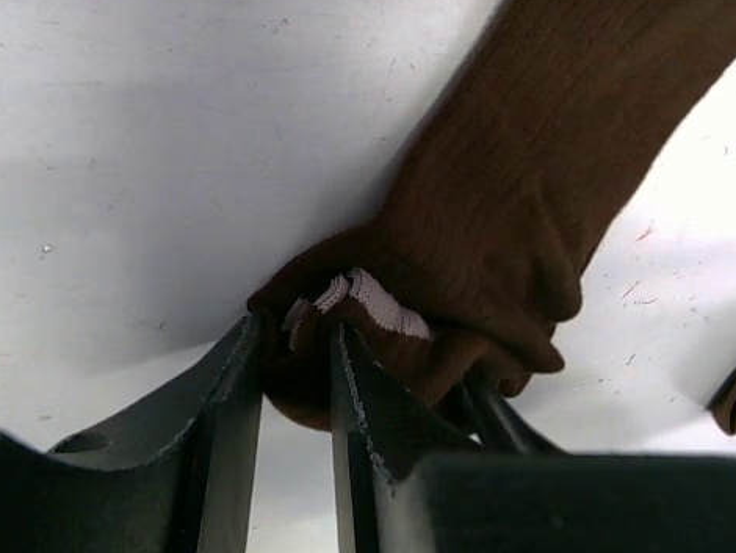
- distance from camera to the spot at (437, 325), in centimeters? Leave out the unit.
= 17.9
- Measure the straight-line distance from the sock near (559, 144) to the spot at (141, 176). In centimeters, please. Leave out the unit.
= 10.5
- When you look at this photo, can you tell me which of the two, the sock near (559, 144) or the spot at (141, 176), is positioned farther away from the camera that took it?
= sock near (559, 144)
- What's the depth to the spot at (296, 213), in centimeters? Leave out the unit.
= 13.9
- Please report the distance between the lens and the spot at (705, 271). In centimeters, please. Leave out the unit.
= 25.5
